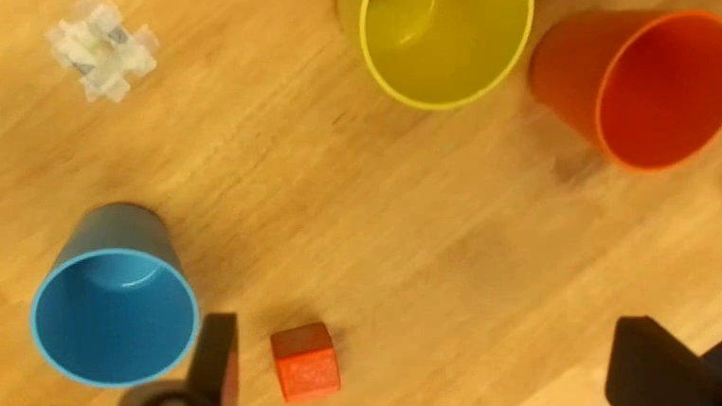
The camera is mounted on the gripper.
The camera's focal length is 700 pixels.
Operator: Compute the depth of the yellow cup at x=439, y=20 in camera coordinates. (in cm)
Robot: 36.6 centimetres
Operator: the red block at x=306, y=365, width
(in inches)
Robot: 1.5 inches
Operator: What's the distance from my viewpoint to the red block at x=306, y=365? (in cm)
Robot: 43.1 centimetres
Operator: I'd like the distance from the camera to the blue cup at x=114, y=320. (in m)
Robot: 0.386 metres
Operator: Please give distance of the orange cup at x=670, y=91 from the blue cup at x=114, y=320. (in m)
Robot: 0.327 metres
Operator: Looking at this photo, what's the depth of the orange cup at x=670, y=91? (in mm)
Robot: 374 millimetres
